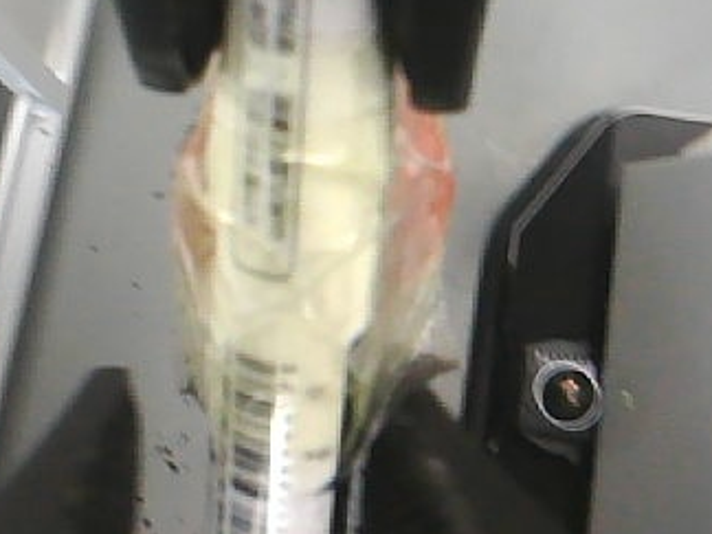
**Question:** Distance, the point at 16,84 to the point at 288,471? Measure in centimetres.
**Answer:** 54.5 cm.

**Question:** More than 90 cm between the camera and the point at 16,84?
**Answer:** Nope.

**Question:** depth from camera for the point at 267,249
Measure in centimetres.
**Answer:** 8.9 cm.

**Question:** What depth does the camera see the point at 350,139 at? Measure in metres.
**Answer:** 0.086 m.

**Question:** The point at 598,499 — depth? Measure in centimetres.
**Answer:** 82.1 cm.

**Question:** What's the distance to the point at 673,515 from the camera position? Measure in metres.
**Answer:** 0.719 m.

